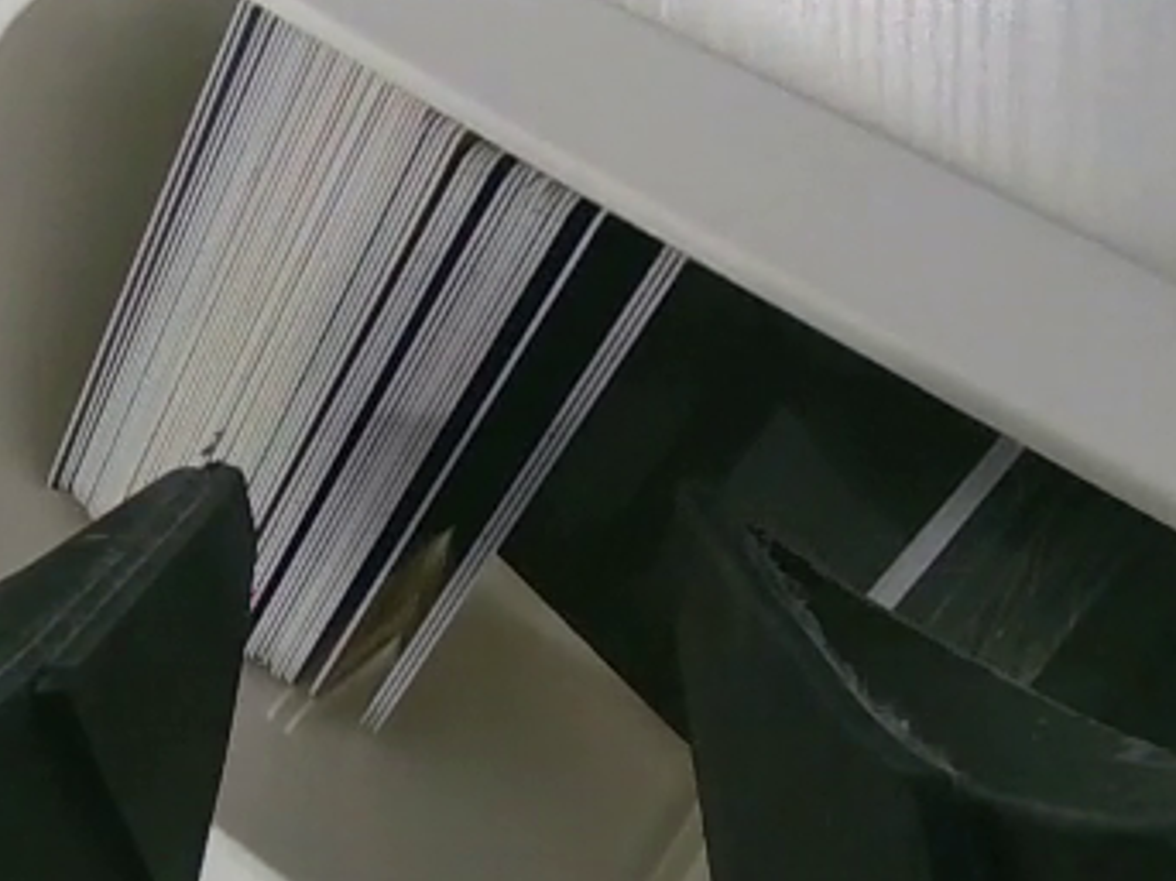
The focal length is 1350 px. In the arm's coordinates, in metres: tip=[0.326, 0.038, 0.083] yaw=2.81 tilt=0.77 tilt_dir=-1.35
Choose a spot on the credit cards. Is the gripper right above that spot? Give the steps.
Credit cards: pixel (348, 368)
Spot straight below the gripper: (576, 408)
Offset right in the image ≈ -0.028 m
Offset up in the image ≈ 0.005 m
Image right, in the arm's axes = (cos(yaw), sin(yaw)) = (cos(2.81), sin(2.81)) = (-0.946, 0.326)
Image up, in the arm's axes = (-sin(yaw), cos(yaw)) = (-0.326, -0.946)
Move = offset right × image right + offset up × image up = -0.028 × (-0.946, 0.326) + 0.005 × (-0.326, -0.946) = (0.025, -0.014) m
Goal = tip + move = (0.326, 0.038) + (0.025, -0.014) = (0.351, 0.024) m
Length of the move = √(0.025² + (-0.014)²) = 0.029 m
Lined up (within 0.02 m)? 0.029 ≥ 0.02, so no
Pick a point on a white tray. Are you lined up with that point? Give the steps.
White tray: pixel (930, 282)
Spot straight below the gripper: (576, 408)
Offset right in the image ≈ 0.047 m
Offset up in the image ≈ 0.024 m
Image right, in the arm's axes = (cos(yaw), sin(yaw)) = (cos(2.81), sin(2.81)) = (-0.946, 0.326)
Image up, in the arm's axes = (-sin(yaw), cos(yaw)) = (-0.326, -0.946)
Move = offset right × image right + offset up × image up = 0.047 × (-0.946, 0.326) + 0.024 × (-0.326, -0.946) = (-0.052, -0.007) m
Goal = tip + move = (0.326, 0.038) + (-0.052, -0.007) = (0.274, 0.031) m
Length of the move = √((-0.052)² + (-0.007)²) = 0.052 m
Lined up (within 0.02 m)? 0.052 ≥ 0.02, so no
